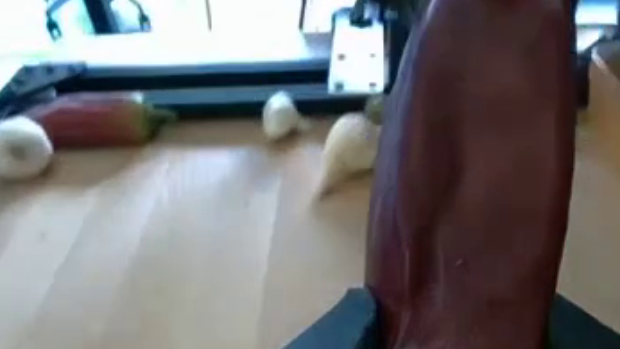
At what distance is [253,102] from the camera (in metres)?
0.531

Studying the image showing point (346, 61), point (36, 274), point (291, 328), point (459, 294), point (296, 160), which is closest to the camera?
point (459, 294)

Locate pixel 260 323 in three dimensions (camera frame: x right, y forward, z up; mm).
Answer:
(-29, 359, -91)

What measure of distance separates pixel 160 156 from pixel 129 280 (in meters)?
0.134

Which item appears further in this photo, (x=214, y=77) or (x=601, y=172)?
(x=214, y=77)

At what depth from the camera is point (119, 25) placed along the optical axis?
2.253 m

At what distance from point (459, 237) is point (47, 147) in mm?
467

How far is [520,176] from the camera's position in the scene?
8.8cm

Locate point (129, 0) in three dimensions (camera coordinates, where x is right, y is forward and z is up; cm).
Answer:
(-71.4, 254.1, 70.1)

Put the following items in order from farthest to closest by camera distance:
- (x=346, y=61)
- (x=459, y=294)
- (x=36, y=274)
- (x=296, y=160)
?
1. (x=346, y=61)
2. (x=296, y=160)
3. (x=36, y=274)
4. (x=459, y=294)

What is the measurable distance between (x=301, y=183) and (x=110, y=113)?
17.6cm

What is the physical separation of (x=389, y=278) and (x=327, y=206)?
343 millimetres

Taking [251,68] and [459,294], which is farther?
[251,68]

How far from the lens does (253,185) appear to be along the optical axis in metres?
0.464

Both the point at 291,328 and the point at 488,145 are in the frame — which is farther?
the point at 291,328

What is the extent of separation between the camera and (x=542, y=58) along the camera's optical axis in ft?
0.303

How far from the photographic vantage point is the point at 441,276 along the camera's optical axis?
88 millimetres

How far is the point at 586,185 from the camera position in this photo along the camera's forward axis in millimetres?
421

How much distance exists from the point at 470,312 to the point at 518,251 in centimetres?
1.2

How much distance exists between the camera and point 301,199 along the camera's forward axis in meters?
0.445

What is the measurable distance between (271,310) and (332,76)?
0.822 feet

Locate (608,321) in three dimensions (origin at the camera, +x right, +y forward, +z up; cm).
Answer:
(18.1, 32.5, -8.9)

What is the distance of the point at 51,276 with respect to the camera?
16.19 inches
